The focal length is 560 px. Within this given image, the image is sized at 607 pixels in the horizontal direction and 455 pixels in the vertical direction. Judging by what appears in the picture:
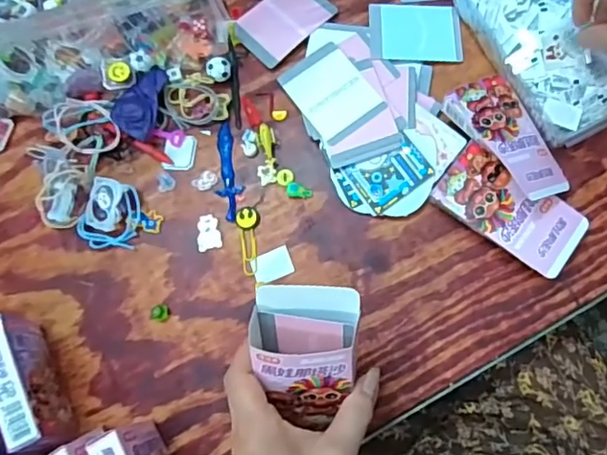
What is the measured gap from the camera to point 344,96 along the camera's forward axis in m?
0.50

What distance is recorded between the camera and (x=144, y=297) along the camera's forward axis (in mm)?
510

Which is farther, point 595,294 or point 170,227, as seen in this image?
point 170,227

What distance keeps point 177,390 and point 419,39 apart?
1.223 feet

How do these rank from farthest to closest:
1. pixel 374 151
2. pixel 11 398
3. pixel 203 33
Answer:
pixel 203 33
pixel 374 151
pixel 11 398

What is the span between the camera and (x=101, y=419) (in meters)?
0.50

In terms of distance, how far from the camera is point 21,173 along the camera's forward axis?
554 mm

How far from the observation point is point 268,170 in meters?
0.51

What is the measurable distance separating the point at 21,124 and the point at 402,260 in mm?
373

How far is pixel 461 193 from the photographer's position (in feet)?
1.49

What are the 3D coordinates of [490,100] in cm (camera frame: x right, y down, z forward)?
(16.3, -11.1, 45.7)

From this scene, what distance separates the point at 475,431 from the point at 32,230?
1.398 feet

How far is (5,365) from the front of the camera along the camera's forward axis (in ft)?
1.47

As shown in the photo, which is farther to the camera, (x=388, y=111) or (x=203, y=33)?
(x=203, y=33)

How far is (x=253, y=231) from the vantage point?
506mm

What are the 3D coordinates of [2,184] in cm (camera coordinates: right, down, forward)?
(-26.1, -4.3, 55.5)

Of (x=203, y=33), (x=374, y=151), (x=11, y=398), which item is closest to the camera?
(x=11, y=398)

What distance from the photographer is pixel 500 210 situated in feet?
1.46

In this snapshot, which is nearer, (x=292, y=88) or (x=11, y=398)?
(x=11, y=398)

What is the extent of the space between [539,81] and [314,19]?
223 millimetres

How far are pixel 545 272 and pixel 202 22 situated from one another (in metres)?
0.39

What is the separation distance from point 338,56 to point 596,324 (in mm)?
836

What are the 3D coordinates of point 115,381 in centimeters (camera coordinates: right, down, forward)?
(-14.4, 12.0, 49.9)
